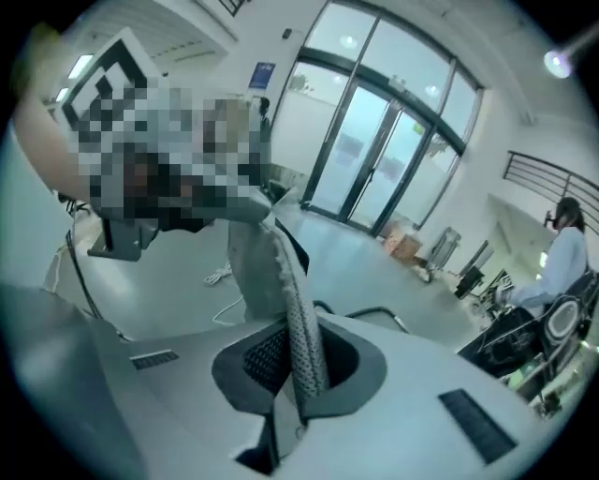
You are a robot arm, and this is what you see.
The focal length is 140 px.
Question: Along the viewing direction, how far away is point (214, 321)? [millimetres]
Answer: The depth is 733 millimetres.

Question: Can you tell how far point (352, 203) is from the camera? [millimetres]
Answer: It's 2604 millimetres away.

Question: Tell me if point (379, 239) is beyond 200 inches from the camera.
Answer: no

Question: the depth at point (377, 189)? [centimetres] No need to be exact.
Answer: 242 centimetres, roughly.

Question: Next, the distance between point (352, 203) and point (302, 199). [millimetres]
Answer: approx 957 millimetres

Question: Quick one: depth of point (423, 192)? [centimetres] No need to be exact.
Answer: Depth: 231 centimetres.

